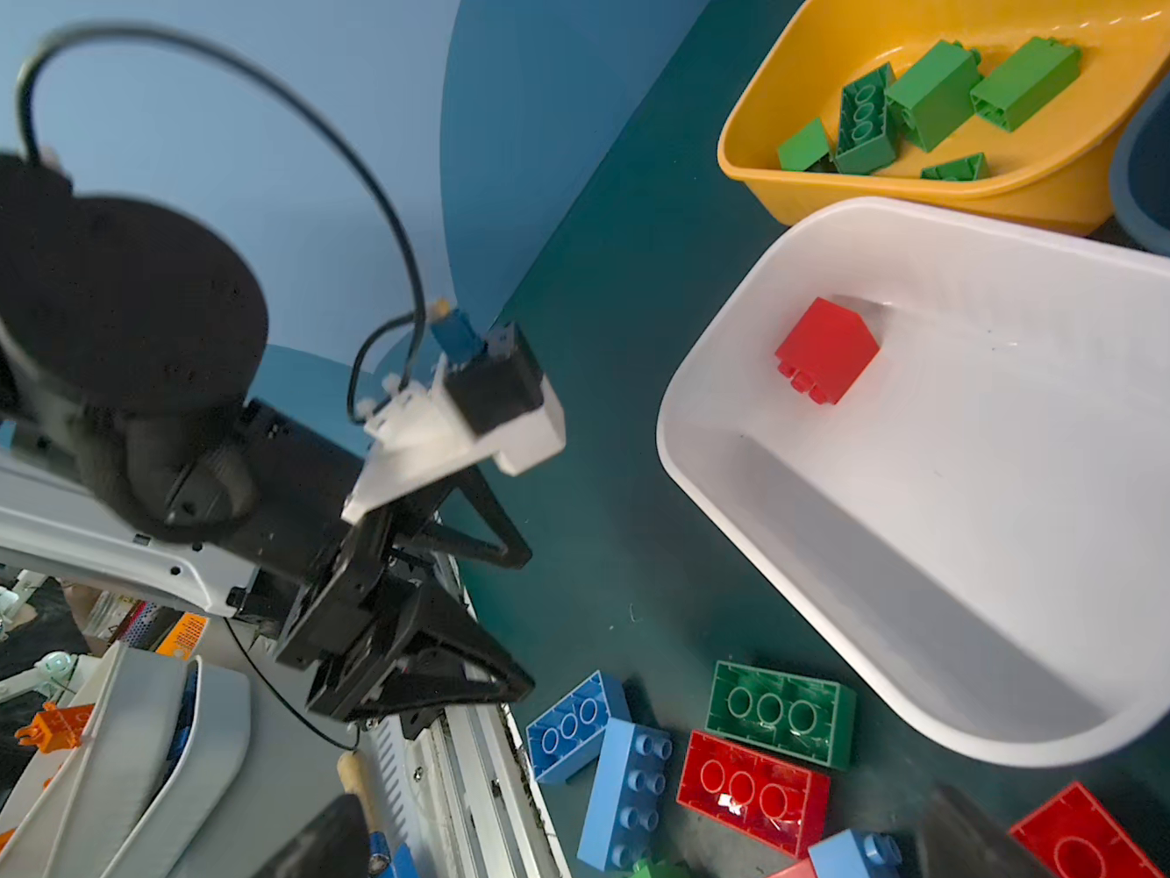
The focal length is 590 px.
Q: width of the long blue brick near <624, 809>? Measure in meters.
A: 0.036 meters
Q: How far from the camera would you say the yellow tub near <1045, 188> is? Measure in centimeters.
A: 25.0 centimeters
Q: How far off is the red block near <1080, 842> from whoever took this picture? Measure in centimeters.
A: 18.5 centimeters
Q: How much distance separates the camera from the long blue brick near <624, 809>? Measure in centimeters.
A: 28.9 centimeters
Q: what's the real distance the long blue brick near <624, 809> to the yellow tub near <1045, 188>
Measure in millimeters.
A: 323 millimeters
